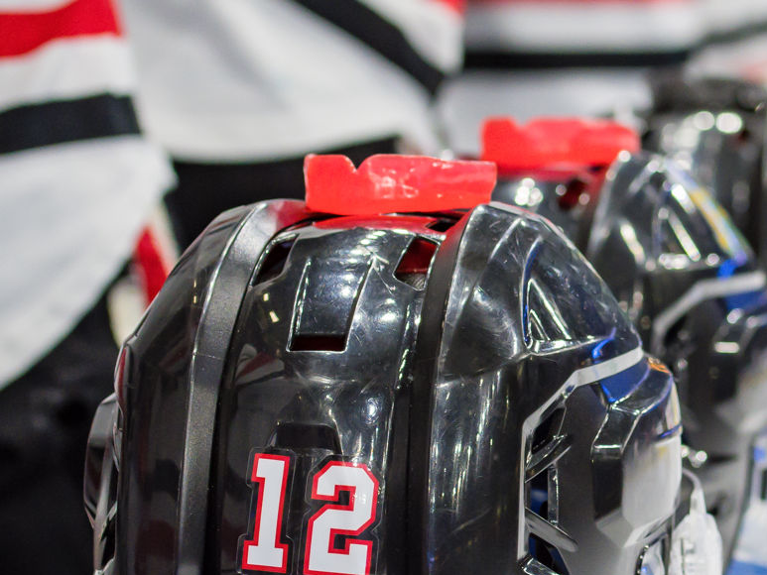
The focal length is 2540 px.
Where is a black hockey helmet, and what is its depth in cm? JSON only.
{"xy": [380, 488], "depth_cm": 95.8}
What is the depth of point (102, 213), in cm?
129.5
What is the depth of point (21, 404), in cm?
128.6
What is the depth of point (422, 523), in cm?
95.6
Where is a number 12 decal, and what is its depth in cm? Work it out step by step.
Location: (321, 524)
Edges: (253, 515), (372, 524)
Size in the image = √((372 − 253)² + (524 − 515)²) = 119 px
Real size ≈ 4.5 cm
Depth = focal length × real size / size in the image = 2540 × 4.5 / 119 = 96.1 cm
